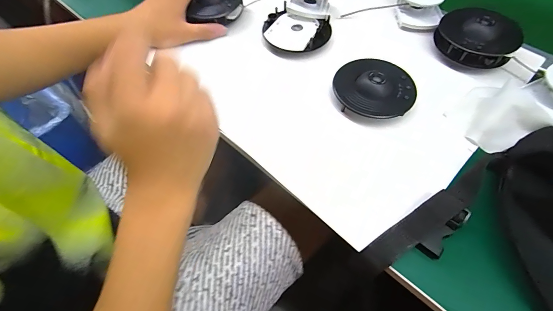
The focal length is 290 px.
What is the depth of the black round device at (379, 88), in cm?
34.5
